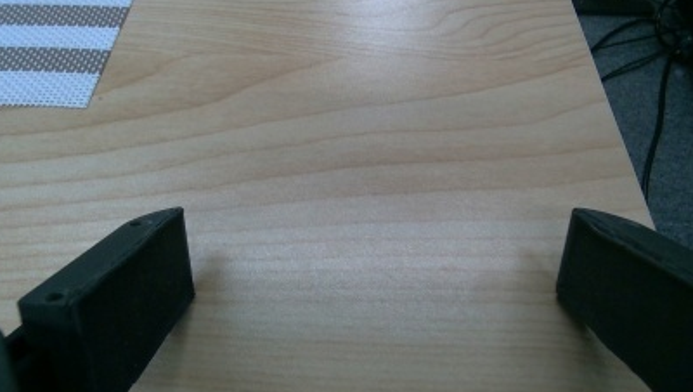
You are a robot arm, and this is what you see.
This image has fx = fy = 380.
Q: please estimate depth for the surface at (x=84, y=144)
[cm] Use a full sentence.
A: Relative to the camera, the surface at (x=84, y=144) sits at a depth of 11.5 cm.
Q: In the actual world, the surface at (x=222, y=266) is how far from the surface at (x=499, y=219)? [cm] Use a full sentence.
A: Measured point to point, the surface at (x=222, y=266) and the surface at (x=499, y=219) are 7.7 cm apart.
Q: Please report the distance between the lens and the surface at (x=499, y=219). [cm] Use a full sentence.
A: The estimated depth of the surface at (x=499, y=219) from the camera is 10.6 cm.
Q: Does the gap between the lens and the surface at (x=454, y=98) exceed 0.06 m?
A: Yes.
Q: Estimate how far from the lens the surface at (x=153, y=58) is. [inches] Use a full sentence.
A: The distance between the lens and the surface at (x=153, y=58) is 5.2 in.
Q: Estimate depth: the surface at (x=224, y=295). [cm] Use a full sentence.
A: The surface at (x=224, y=295) lies at roughly 9.6 cm from the camera.
